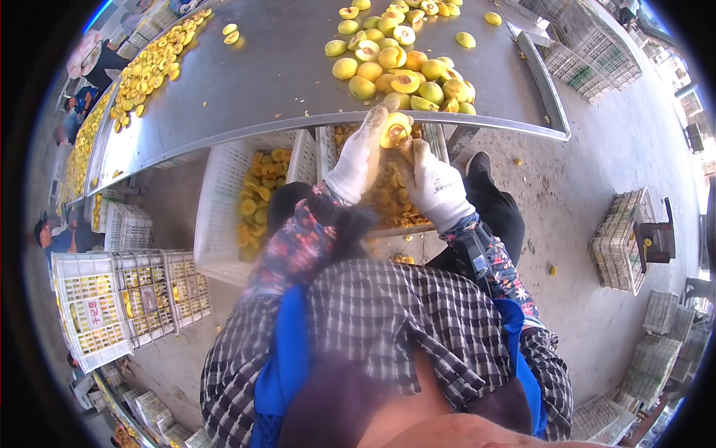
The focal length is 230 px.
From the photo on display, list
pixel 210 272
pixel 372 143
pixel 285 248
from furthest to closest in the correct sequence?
pixel 210 272
pixel 285 248
pixel 372 143

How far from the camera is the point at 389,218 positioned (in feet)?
2.243

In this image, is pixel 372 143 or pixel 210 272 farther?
pixel 210 272

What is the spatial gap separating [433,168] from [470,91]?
0.890 ft

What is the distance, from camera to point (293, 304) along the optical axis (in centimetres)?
24.4

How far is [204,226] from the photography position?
640 mm

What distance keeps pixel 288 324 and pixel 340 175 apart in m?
0.191

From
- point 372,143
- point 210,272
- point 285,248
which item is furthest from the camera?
point 210,272

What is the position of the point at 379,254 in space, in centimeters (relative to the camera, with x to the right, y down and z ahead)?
(0.4, 9.3, 82.5)

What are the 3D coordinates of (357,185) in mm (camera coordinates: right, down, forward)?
(-27, -58, 302)

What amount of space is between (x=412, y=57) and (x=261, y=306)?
0.567 m

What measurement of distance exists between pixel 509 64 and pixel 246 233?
110.8cm

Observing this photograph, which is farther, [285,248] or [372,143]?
[285,248]

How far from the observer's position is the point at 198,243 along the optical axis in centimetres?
62.3

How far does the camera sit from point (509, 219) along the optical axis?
1.227ft

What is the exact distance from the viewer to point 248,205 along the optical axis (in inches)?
29.63

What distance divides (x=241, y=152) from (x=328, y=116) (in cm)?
58.8

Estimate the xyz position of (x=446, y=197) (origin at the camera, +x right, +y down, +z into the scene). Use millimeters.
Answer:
(102, -46, 326)

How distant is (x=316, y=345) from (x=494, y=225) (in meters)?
0.338

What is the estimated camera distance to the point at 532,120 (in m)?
0.439

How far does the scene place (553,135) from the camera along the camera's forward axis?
38.4cm

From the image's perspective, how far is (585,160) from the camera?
792 mm
